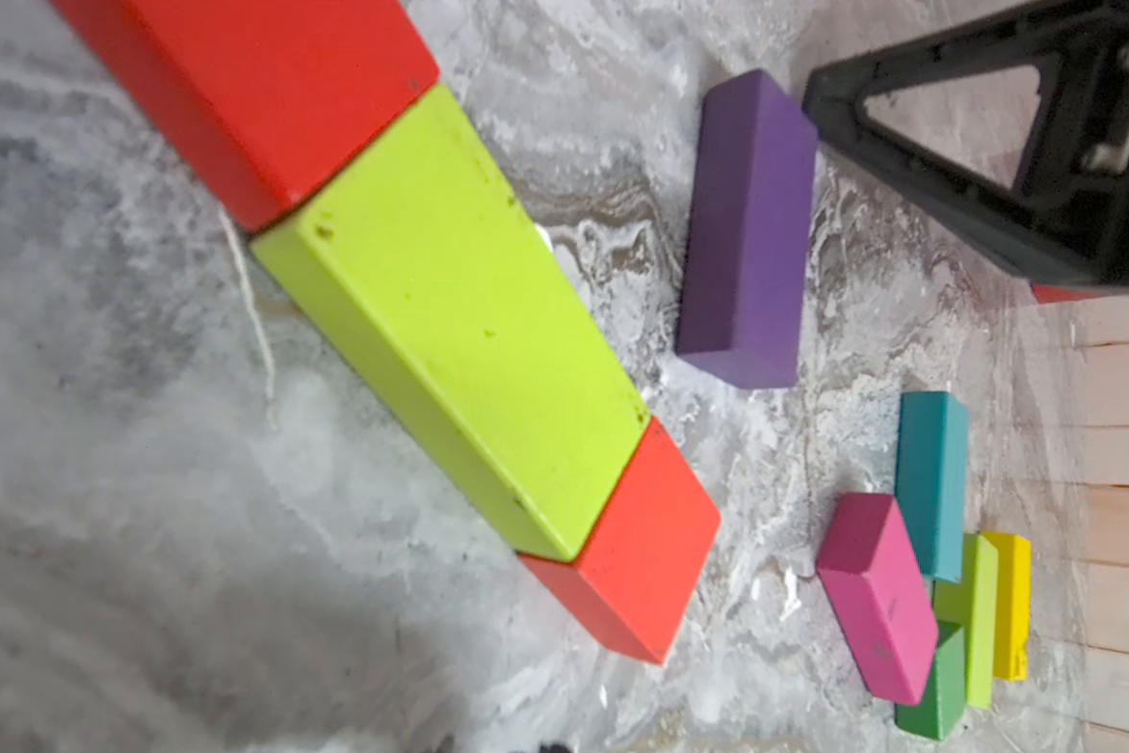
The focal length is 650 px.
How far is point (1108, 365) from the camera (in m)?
0.580
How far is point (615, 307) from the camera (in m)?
0.128
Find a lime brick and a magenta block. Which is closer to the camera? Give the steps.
Lime brick: at (415, 264), depth ≈ 8.0 cm
Magenta block: at (872, 578), depth ≈ 17.5 cm
Comparison: 8.0 < 17.5
Closer to the camera: lime brick
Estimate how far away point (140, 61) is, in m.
0.066
